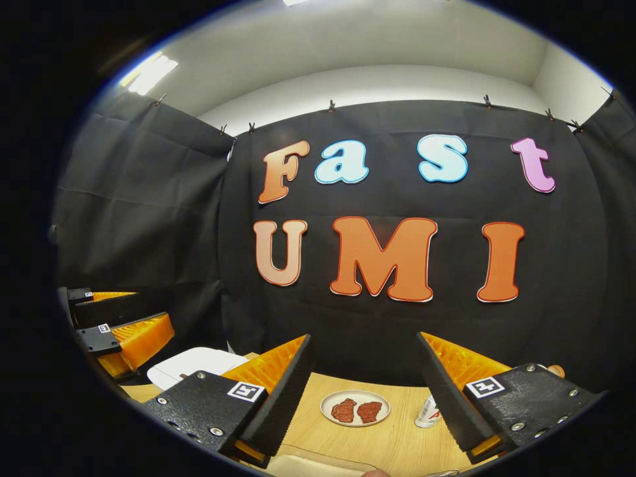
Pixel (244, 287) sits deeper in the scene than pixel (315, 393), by 17.1 in.
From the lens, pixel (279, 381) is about 3.3 in away.
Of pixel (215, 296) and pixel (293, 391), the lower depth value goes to pixel (293, 391).
